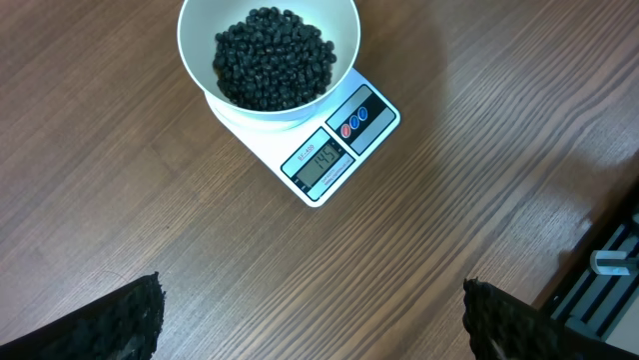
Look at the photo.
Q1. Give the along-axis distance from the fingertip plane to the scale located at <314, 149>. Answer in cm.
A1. 27 cm

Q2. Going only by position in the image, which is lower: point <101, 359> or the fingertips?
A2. point <101, 359>

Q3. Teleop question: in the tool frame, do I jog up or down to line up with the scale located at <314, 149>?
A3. down

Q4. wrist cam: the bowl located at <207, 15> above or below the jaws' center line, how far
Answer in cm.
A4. up 8 cm

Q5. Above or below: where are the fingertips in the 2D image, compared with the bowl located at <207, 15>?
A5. below

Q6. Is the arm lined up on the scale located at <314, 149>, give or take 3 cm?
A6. no

